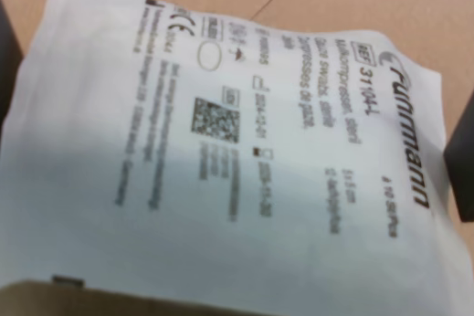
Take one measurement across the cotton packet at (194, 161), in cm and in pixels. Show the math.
Real span: about 7.4 cm
Edges: (3, 131), (445, 202)
Apparent span = sqrt((445 - 3)^2 + (202 - 131)^2) = 448 px
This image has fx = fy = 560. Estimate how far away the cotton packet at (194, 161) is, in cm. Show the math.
Distance from the camera = focal length * real span / apparent span = 560 * 7.4 / 448 = 9.2 cm
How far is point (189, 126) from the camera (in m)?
0.091
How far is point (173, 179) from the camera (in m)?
0.085
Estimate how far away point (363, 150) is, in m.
0.095
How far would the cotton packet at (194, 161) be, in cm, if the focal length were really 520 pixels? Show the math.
Distance from the camera = focal length * real span / apparent span = 520 * 7.4 / 448 = 8.6 cm
